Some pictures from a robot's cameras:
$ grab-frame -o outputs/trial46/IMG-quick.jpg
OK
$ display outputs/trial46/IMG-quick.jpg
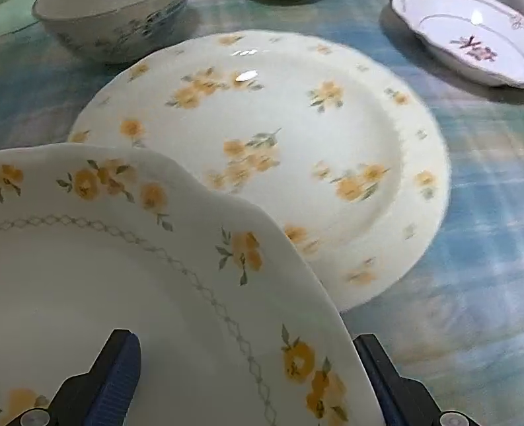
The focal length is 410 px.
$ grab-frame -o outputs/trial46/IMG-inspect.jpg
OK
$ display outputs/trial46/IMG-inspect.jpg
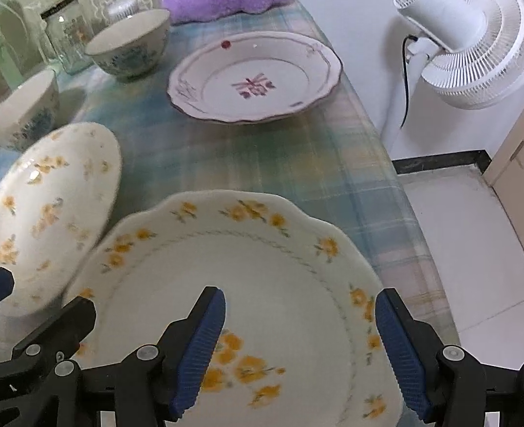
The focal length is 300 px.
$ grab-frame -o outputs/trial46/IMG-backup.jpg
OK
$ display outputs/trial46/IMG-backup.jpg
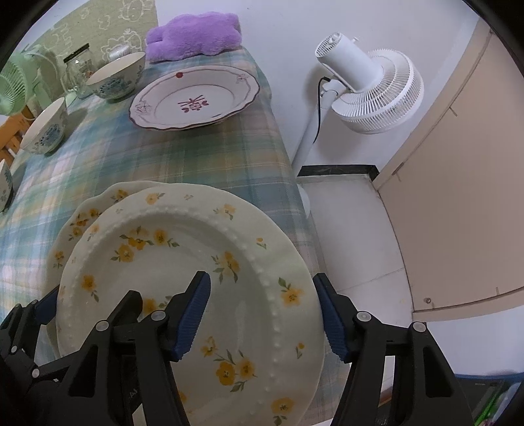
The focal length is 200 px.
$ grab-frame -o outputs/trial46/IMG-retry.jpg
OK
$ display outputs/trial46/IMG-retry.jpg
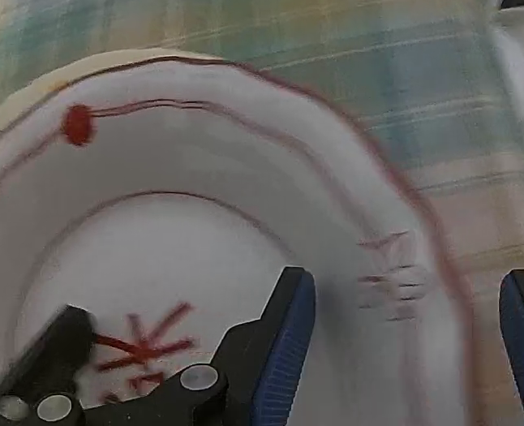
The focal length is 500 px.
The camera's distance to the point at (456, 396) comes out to 3.9 inches.
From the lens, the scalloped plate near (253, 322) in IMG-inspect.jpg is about 7.2 inches away.
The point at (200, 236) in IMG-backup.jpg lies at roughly 5.0 inches from the camera.
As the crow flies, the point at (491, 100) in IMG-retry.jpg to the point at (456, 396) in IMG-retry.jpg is 4.8 inches.
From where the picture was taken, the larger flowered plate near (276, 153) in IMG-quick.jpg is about 9.3 inches away.
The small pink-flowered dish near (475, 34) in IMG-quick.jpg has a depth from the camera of 13.2 inches.
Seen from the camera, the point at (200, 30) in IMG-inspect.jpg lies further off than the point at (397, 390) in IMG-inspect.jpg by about 11.4 inches.
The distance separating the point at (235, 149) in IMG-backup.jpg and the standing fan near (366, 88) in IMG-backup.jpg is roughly 15.8 inches.
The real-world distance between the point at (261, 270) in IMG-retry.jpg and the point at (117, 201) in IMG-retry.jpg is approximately 2.1 inches.
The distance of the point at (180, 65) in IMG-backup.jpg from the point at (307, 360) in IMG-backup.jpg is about 19.8 inches.
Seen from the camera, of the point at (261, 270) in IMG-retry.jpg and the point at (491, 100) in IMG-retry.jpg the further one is the point at (491, 100) in IMG-retry.jpg.
